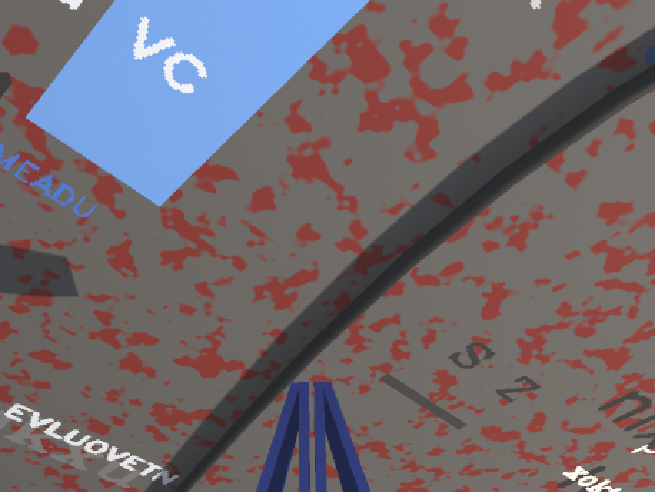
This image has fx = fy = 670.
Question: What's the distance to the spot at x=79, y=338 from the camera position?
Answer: About 162 mm

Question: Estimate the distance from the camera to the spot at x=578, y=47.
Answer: About 115 mm

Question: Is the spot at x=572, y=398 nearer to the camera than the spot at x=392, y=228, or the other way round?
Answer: The spot at x=392, y=228

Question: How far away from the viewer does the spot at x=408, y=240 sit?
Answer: About 143 mm

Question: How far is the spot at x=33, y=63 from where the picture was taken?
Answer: About 115 mm

